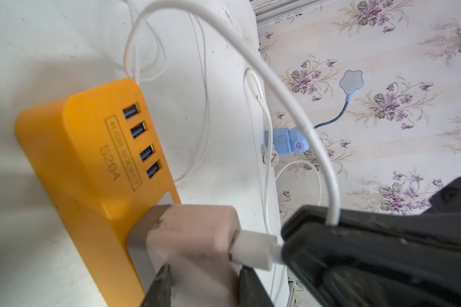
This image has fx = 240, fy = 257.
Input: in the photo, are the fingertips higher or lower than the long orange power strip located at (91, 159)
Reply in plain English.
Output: In the photo, the fingertips appear lower than the long orange power strip located at (91, 159).
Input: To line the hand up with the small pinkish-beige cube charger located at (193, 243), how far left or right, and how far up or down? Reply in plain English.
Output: The horizontal and vertical correction to target the small pinkish-beige cube charger located at (193, 243) is 0.5 cm to the left and 1.9 cm up.
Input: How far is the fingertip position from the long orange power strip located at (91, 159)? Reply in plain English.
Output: Right now, the long orange power strip located at (91, 159) is 6.3 cm from the gripper tips.
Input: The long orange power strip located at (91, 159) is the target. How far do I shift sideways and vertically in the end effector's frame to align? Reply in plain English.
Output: The sideways and vertical offset from the gripper's axis to the long orange power strip located at (91, 159) is 4.4 cm to the left and 4.2 cm up.
